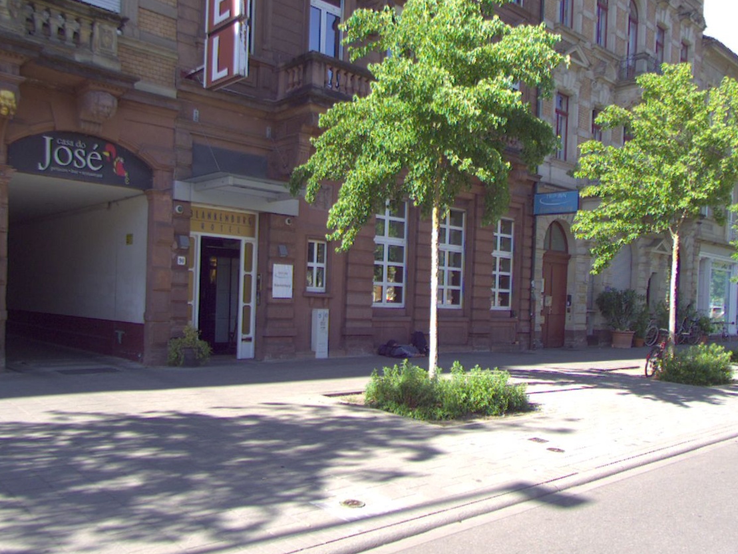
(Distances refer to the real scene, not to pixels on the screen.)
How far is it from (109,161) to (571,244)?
612 inches

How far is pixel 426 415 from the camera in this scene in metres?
8.54

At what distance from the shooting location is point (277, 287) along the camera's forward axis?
13.4 metres

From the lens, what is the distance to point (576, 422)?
8.52m

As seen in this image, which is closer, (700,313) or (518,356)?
(518,356)

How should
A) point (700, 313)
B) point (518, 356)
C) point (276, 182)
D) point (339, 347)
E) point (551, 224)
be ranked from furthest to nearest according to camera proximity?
point (700, 313) > point (551, 224) > point (518, 356) > point (339, 347) > point (276, 182)

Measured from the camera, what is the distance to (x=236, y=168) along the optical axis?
42.1 feet

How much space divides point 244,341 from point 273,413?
567 centimetres

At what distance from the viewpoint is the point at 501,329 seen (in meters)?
19.1

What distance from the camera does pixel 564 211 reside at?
69.0 feet

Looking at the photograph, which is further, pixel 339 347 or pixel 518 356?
pixel 518 356

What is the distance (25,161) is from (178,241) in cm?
282

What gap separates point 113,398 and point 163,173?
4.93 meters

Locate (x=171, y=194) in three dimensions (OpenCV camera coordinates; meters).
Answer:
(-3.57, -1.42, 11.78)

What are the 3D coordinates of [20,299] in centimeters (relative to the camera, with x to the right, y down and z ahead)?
(-950, 58, 1740)

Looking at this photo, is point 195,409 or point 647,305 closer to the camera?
point 195,409

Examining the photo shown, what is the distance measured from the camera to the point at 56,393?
8.10 meters

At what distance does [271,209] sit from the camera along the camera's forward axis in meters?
13.2

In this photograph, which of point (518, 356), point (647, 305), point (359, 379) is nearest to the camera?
point (359, 379)

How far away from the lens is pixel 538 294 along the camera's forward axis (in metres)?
20.0

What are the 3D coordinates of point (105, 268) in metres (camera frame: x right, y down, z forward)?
(-5.39, -0.16, 13.23)

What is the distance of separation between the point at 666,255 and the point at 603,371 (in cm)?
1357

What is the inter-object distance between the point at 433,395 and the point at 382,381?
748 millimetres
